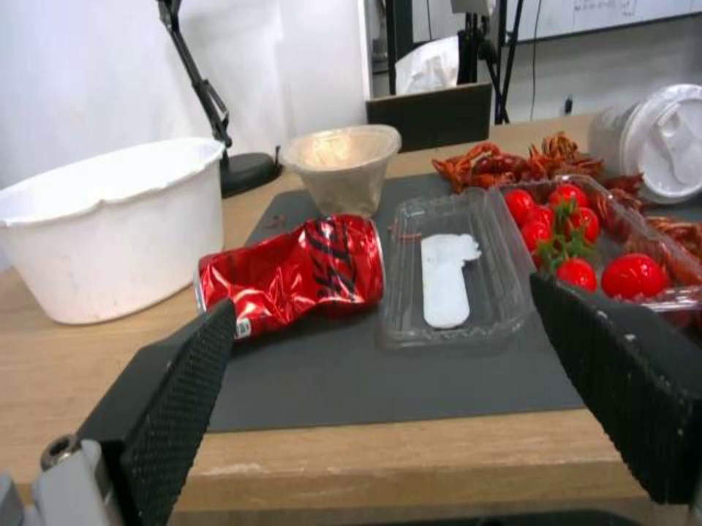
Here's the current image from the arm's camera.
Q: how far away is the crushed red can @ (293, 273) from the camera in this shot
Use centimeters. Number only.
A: 27.1
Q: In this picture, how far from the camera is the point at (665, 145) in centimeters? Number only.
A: 34.2
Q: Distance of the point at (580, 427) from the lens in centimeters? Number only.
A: 18.7
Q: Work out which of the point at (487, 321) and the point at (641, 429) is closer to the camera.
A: point at (641, 429)
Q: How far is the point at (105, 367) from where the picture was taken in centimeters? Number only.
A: 28.8
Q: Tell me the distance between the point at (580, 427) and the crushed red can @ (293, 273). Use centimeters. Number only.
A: 19.4
